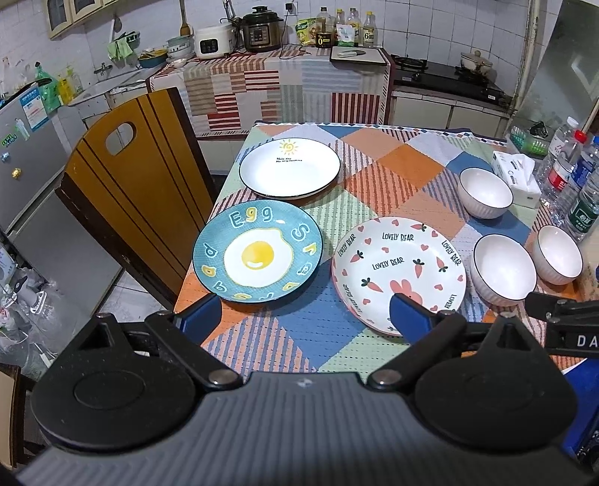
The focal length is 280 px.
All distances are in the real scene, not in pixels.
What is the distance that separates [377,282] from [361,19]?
164.4 centimetres

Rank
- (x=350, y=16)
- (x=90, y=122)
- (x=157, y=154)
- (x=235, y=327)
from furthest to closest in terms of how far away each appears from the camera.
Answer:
(x=90, y=122)
(x=350, y=16)
(x=157, y=154)
(x=235, y=327)

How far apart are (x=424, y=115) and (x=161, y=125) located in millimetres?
1300

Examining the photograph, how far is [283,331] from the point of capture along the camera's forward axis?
35.7 centimetres

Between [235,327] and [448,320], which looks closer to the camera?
[448,320]

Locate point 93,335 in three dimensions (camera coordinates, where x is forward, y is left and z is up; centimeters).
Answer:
(7.2, 7.3, -3.6)

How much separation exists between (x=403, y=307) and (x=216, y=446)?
10.7 cm

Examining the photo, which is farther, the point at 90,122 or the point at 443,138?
the point at 90,122

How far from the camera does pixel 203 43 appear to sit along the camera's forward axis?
4.134 ft

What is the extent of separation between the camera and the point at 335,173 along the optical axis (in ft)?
1.738

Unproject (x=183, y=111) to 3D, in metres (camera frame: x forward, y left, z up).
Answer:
(0.634, 0.310, 0.313)

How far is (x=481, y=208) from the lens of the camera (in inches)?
16.61

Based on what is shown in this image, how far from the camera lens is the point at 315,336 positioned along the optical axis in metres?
0.350

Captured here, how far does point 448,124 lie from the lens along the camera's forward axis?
1333 mm

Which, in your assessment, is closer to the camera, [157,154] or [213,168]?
[157,154]

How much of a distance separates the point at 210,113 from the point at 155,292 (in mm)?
1199

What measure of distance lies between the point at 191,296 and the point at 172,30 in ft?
6.254

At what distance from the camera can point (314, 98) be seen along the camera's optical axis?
134.4cm

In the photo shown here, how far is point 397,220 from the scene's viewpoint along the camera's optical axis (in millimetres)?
436

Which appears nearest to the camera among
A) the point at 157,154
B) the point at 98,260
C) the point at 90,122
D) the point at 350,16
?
the point at 157,154

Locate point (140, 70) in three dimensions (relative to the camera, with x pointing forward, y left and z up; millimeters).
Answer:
(1475, 1140, 1130)

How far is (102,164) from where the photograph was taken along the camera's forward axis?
0.448 metres

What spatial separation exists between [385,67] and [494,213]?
107.7cm
